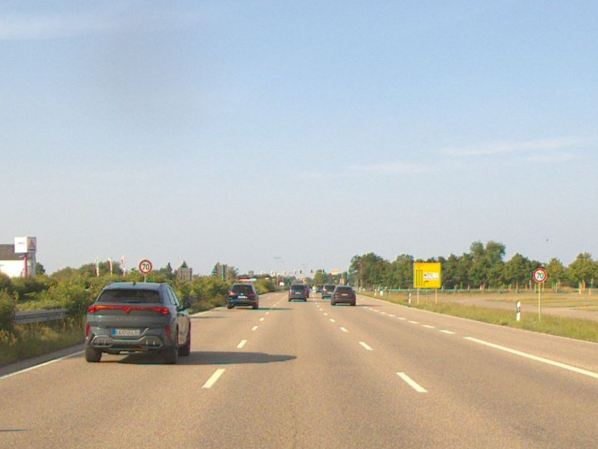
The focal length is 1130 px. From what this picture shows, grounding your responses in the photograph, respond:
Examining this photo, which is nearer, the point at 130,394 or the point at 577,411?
the point at 577,411

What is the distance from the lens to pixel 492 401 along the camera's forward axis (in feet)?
51.6

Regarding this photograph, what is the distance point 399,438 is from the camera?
11.7m

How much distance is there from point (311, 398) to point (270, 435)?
3929 mm

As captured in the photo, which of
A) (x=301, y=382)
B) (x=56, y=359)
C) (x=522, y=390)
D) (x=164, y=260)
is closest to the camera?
(x=522, y=390)

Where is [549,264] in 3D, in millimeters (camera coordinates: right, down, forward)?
(11033, 1672, 49314)

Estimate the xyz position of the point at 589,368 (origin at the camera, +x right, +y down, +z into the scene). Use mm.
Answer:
(5852, 2762, 22407)

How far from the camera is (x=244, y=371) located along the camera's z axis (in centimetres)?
2115

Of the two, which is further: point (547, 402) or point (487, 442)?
point (547, 402)

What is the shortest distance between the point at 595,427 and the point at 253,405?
4531 millimetres

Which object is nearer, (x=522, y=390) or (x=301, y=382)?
(x=522, y=390)

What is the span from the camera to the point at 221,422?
42.4 ft

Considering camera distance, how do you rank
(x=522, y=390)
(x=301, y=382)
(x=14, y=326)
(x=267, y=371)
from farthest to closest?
(x=14, y=326), (x=267, y=371), (x=301, y=382), (x=522, y=390)

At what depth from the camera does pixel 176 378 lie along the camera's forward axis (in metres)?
19.1

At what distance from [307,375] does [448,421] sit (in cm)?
695

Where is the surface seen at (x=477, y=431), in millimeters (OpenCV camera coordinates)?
(1985, 2184, 12401)

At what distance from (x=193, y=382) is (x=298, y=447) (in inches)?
300

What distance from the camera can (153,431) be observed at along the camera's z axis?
12.2 metres

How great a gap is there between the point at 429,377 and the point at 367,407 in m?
5.28

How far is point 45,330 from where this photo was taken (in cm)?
2980

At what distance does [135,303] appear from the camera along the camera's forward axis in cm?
2136

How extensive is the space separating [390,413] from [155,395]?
388 cm

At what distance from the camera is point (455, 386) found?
60.2 ft
